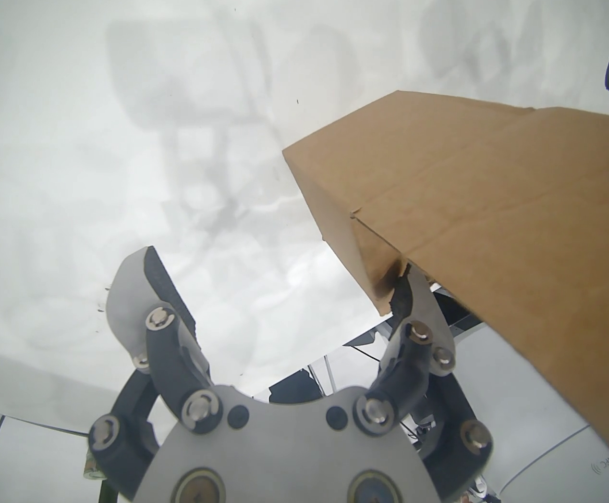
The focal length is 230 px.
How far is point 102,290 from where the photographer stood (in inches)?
5.62

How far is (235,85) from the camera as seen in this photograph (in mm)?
107

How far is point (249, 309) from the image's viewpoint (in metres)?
0.20

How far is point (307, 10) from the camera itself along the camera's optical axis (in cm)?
10.0

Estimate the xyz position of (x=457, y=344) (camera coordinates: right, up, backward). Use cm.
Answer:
(27.0, -16.3, -40.6)

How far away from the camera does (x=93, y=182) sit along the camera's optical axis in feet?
0.35

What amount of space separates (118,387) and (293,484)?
262mm

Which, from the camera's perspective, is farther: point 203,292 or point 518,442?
point 518,442

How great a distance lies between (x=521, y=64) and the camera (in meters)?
0.15

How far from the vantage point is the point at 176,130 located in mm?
109

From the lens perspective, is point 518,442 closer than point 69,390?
No

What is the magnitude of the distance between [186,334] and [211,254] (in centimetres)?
8.6

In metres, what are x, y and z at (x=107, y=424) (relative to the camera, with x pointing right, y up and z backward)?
(-0.059, -0.052, -0.059)

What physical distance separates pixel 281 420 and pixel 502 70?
9.50 inches

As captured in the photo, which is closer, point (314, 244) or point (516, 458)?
point (314, 244)

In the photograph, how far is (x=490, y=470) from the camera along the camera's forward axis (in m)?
0.30

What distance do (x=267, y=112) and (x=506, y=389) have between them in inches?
18.11
